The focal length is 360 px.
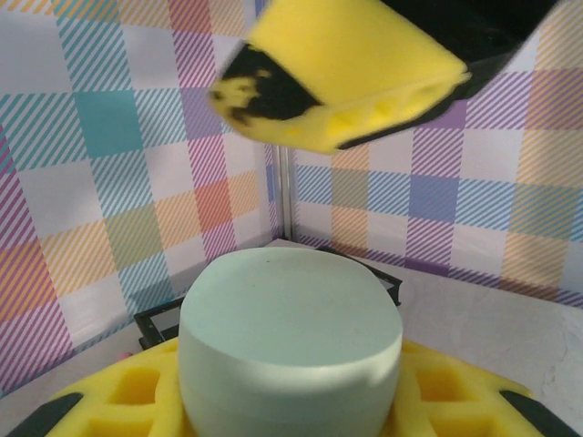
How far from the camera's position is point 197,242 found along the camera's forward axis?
0.681 meters

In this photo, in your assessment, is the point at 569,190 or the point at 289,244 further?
the point at 289,244

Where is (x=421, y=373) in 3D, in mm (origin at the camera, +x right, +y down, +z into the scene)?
(26, 29, 67)

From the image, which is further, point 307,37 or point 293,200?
point 293,200

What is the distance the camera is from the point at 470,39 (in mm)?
95

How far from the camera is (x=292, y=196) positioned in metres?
0.871

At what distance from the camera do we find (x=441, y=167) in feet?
2.172

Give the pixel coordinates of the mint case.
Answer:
[291, 328]

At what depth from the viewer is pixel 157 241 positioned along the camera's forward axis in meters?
0.607

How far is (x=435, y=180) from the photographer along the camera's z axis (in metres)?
0.675

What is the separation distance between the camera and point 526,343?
1.524 feet

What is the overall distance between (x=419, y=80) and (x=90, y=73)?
0.519 metres

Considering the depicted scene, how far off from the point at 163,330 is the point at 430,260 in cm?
52.7

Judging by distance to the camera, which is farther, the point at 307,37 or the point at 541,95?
the point at 541,95

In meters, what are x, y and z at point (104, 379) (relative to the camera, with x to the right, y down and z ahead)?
(-0.033, 0.029, 0.065)

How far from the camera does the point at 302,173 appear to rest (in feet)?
2.766

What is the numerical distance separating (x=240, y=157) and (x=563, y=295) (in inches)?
25.30

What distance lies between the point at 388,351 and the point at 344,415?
0.012 m
